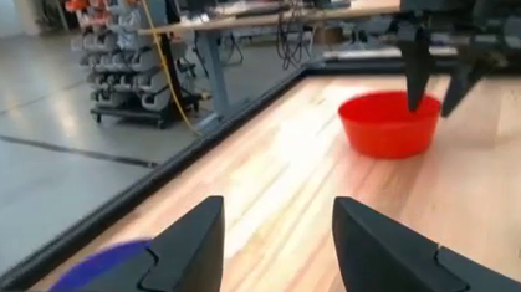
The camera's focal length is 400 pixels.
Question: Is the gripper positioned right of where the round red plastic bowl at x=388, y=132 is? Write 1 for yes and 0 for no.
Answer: 0

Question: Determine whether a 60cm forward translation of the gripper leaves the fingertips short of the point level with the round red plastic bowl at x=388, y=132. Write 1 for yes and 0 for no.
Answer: 0

